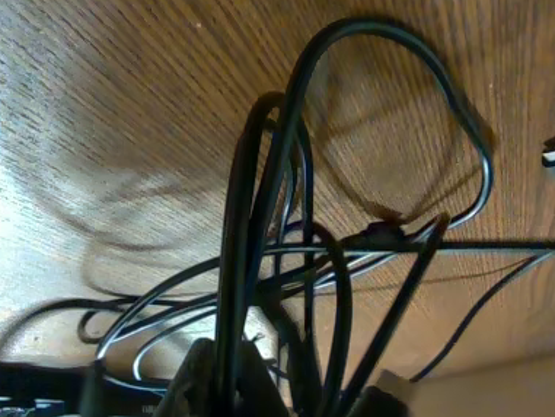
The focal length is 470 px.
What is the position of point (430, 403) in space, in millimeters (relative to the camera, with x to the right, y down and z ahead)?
(254, 326, 823)

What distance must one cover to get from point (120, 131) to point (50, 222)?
0.052 meters

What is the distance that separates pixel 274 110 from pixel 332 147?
3.2cm

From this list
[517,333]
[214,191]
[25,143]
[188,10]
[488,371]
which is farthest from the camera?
[488,371]

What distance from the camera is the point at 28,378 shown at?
12.01 inches

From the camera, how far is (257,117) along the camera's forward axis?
0.111m

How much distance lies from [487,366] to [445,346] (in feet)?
0.960

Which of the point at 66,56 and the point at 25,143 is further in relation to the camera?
the point at 25,143

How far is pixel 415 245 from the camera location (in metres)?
0.211

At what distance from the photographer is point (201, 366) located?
8.0 cm

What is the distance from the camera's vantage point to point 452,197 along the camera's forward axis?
18.8 cm

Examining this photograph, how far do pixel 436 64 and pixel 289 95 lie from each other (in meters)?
0.039

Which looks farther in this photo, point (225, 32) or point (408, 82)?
point (408, 82)

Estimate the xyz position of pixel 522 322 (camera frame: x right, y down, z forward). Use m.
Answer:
(0.232, 0.109, 0.473)

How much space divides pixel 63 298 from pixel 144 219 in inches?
3.15

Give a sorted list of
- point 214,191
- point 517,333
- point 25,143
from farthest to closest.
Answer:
point 517,333
point 214,191
point 25,143

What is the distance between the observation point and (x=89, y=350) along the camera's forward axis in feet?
0.954

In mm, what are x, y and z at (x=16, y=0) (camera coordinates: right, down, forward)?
(-47, -38, 81)

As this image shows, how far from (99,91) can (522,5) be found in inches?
3.78

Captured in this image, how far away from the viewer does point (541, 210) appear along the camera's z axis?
0.217 m

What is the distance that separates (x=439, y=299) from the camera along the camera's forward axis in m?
0.339

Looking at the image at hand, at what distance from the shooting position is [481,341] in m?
0.538

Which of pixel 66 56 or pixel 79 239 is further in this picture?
pixel 79 239
